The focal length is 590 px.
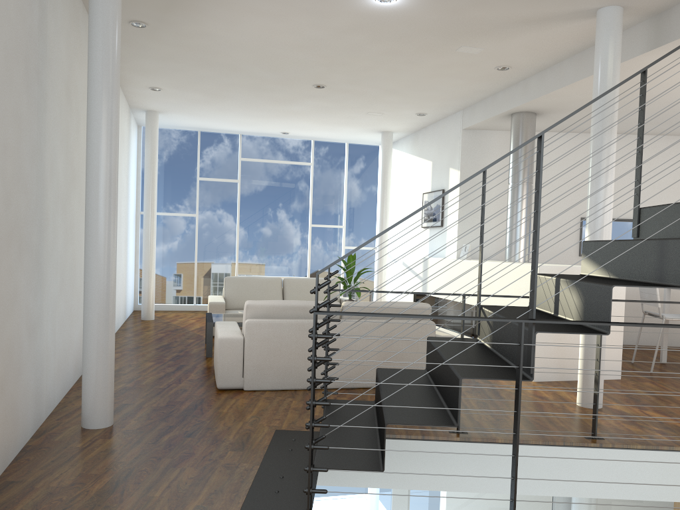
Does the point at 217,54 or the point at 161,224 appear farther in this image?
the point at 161,224

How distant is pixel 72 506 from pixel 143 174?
628 centimetres

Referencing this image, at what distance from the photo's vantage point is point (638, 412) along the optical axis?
3.51 meters

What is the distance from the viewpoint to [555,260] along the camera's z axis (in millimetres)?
6191

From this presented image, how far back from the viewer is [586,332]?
6.57ft

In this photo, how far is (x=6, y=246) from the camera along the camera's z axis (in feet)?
7.49

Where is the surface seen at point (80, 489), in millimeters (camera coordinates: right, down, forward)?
(-959, 807, 2172)

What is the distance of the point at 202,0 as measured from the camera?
11.8ft

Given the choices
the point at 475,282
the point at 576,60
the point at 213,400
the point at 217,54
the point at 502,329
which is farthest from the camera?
the point at 475,282

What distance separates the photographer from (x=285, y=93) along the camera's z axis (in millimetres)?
5766

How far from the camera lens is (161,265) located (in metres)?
7.83

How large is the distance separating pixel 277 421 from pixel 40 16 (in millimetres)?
2245

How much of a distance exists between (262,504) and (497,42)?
348cm

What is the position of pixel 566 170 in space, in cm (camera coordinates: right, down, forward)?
(236, -104, 615)

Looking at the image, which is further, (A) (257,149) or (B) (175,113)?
(A) (257,149)

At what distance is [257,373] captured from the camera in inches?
146

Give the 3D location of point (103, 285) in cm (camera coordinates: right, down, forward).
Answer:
(-114, 7, 284)

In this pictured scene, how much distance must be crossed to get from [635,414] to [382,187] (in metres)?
4.58

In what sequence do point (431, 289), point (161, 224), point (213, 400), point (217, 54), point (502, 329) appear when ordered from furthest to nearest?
point (161, 224) → point (431, 289) → point (217, 54) → point (213, 400) → point (502, 329)

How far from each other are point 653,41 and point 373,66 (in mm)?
2055

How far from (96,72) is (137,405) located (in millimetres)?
1767

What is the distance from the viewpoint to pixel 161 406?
330 centimetres

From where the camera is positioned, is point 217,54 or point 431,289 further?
point 431,289
